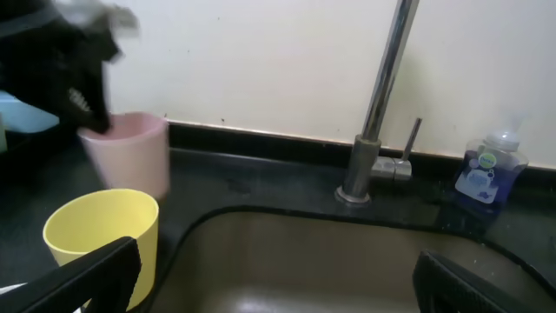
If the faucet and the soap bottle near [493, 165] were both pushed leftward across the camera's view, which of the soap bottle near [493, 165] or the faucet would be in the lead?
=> the faucet
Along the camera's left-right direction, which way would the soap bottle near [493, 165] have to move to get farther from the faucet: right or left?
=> right
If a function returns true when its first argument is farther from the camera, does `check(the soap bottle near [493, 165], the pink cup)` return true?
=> yes
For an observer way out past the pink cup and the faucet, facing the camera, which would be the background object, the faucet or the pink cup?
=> the pink cup
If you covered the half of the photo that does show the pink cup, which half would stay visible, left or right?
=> right
